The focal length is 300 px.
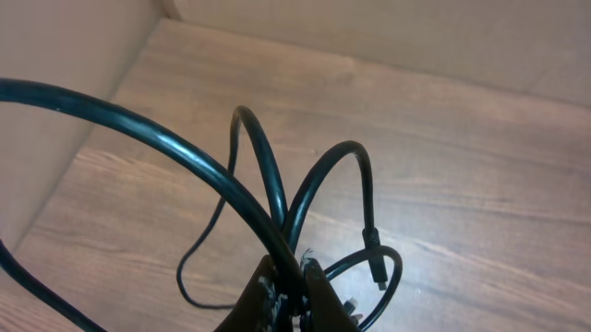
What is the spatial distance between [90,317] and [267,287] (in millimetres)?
584

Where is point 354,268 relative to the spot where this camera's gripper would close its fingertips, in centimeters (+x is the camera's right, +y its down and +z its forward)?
(9.9, 14.2, 41.8)

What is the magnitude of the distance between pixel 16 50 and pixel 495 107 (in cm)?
88.4

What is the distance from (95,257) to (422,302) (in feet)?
1.874

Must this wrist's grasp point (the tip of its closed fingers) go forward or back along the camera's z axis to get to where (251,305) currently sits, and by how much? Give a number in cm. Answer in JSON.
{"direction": "back", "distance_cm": 3.2}

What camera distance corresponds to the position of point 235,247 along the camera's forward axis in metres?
0.533

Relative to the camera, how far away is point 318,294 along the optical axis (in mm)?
69

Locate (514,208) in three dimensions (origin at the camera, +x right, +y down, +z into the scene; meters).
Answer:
(0.401, 0.078, 0.545)

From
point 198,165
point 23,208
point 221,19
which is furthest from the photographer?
point 221,19

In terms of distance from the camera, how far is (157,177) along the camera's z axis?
1.929ft

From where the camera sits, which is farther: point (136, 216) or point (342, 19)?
point (342, 19)

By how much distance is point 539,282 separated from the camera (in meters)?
0.497

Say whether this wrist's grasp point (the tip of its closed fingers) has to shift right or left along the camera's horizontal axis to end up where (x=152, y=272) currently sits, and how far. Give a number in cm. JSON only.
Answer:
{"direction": "left", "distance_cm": 25.0}

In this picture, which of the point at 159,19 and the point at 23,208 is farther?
the point at 159,19

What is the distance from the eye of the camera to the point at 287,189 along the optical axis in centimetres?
57.2

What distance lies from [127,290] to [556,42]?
86.7 centimetres

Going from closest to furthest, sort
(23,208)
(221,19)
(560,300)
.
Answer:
1. (560,300)
2. (23,208)
3. (221,19)

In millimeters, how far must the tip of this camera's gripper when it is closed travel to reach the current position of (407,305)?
475

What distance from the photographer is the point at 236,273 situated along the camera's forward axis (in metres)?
0.515

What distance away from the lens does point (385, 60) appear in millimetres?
677

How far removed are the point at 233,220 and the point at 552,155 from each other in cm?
63.4

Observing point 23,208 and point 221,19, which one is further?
point 221,19

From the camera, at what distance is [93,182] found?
1.930ft

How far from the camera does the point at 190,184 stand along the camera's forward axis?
1.904 ft

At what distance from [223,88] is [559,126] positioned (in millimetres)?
709

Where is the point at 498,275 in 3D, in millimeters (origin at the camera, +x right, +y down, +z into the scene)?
(341, 185, 503)

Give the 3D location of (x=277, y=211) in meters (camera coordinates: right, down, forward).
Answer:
(-0.006, 0.014, 0.096)
